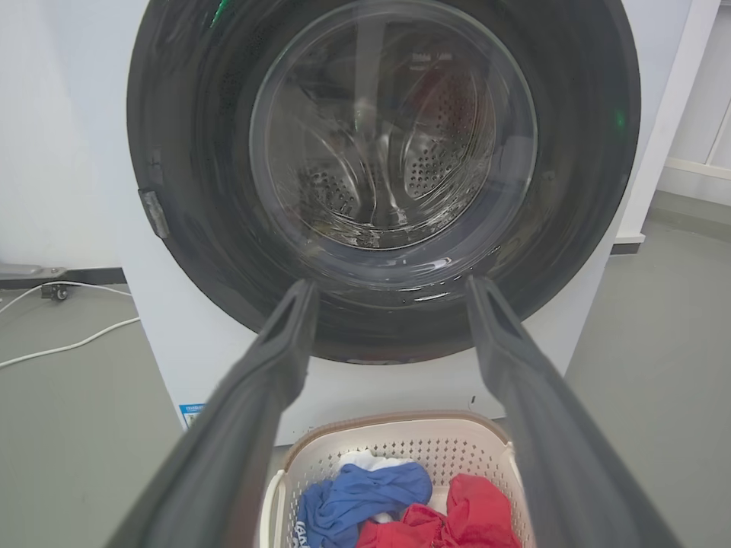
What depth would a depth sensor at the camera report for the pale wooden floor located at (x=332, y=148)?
Not found
